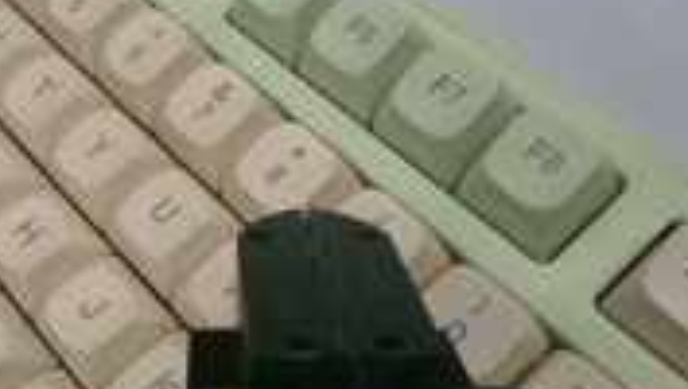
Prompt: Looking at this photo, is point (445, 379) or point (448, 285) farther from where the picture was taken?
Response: Point (448, 285)

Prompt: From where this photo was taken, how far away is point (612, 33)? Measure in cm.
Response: 19.5 centimetres

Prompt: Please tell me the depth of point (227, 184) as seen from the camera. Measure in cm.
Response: 14.1 centimetres

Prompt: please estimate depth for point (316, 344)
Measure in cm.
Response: 7.9 centimetres

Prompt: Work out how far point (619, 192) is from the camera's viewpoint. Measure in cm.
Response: 13.9 centimetres

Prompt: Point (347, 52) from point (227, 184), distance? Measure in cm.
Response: 3.1 centimetres

